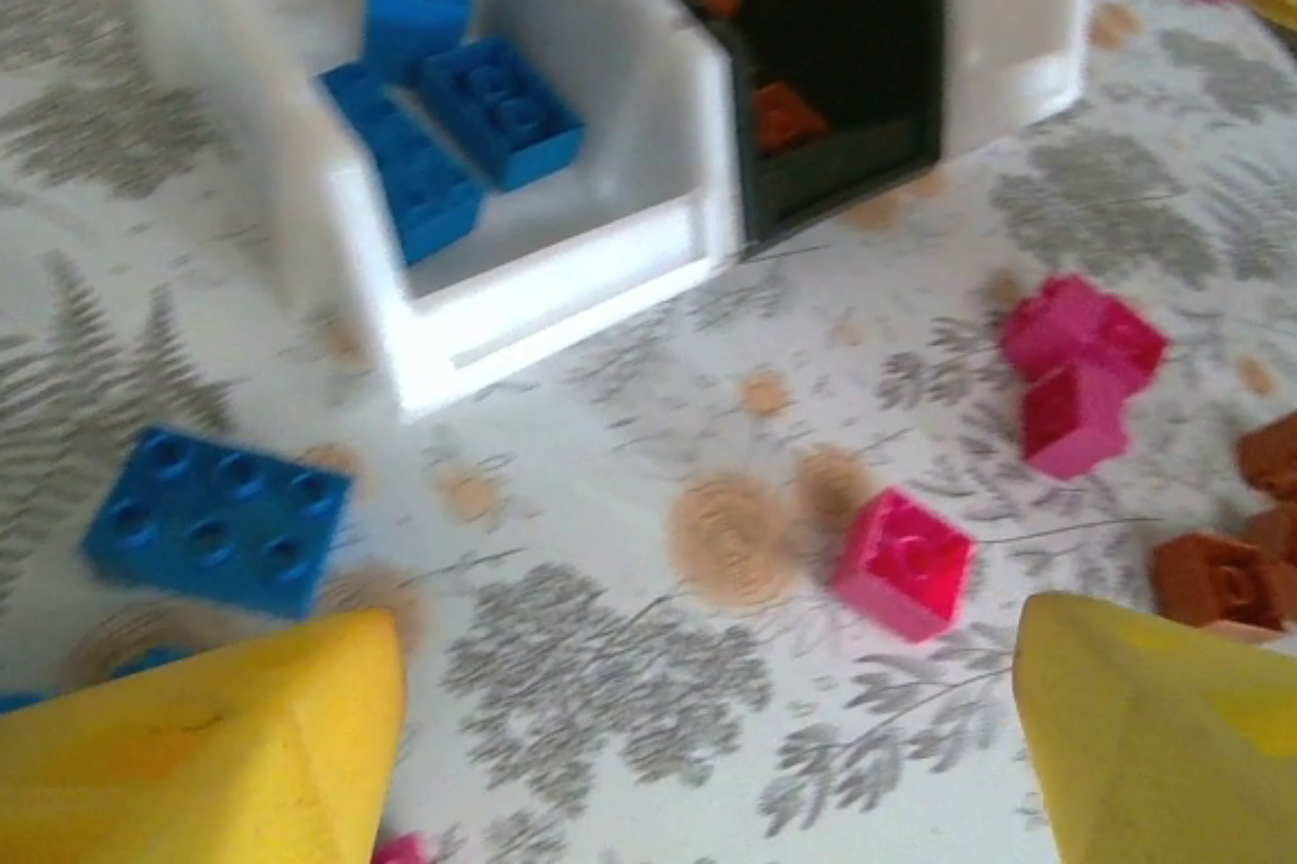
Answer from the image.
Q: Give me the width of one of the bricks, please.
A. 3 centimeters
B. 2 centimeters
A: A
Q: Tell me how long one of the bricks is, end to end.
A. 3 centimeters
B. 5 centimeters
C. 8 centimeters
D. 2 centimeters
A: B
Q: Please tell me the depth of the bricks as seen from the camera.
A. 38 centimeters
B. 19 centimeters
A: B
Q: Which is the more distant of the white bins and the black bin?
A. the black bin
B. the white bins
A: A
